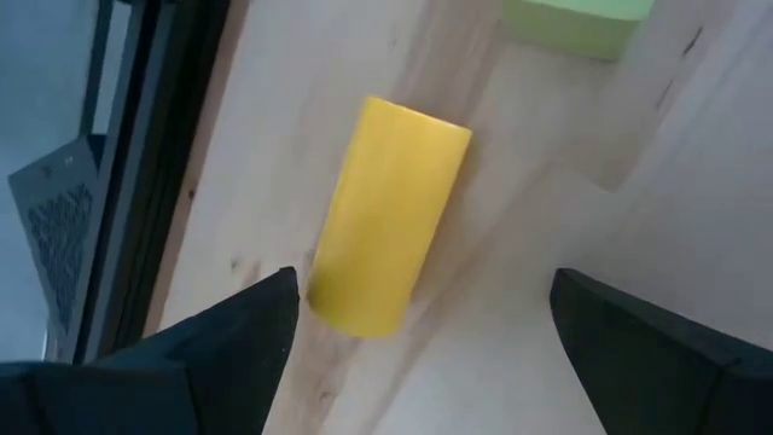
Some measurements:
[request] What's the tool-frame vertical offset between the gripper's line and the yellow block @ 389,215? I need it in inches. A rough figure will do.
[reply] 1 up
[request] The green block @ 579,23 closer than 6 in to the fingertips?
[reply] yes
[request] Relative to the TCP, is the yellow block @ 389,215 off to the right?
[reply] no
